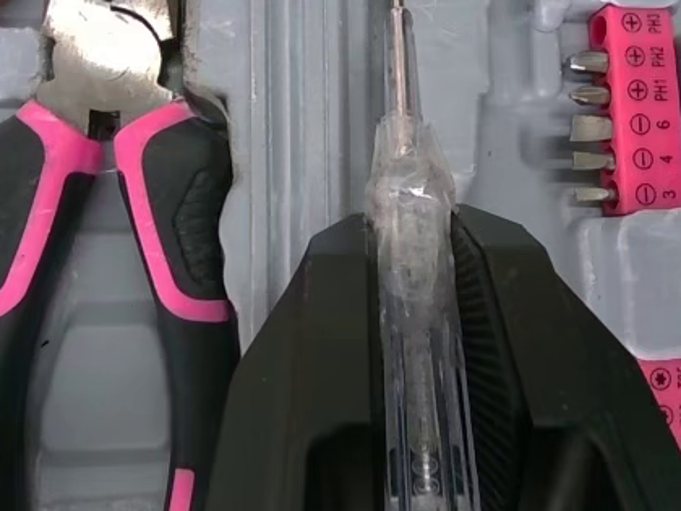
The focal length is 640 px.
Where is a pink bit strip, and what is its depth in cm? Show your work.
Position in the image: (70, 153)
Opposite edges: (15, 306), (62, 120)
Apparent span = √((62 - 15)² + (306 - 120)²) = 192 px
Real span ≈ 3.4 cm
Distance = focal length · real span / apparent span = 640 · 3.4 / 192 = 11.3 cm
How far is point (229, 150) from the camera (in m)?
0.119
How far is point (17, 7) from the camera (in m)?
0.130
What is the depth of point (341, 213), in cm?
11.5
